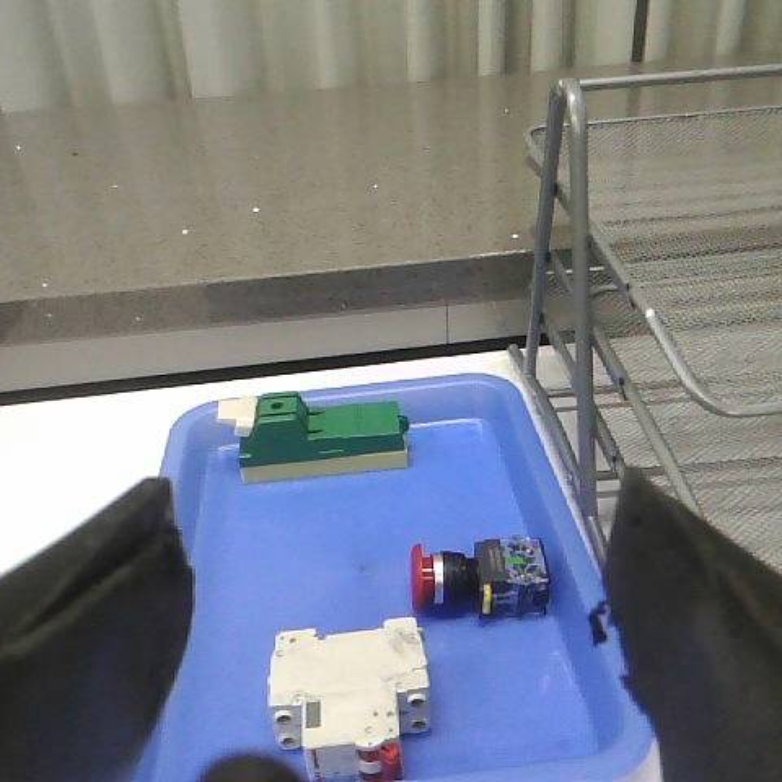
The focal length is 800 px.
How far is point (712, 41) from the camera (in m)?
1.17
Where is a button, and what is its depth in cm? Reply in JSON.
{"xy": [481, 577], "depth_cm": 44.2}
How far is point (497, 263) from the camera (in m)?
0.66
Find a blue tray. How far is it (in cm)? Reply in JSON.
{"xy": [357, 540], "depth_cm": 51.1}
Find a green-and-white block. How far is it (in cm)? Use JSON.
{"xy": [325, 437], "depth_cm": 55.2}
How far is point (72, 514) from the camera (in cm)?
55.0
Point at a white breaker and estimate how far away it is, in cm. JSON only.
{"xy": [357, 693], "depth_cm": 37.8}
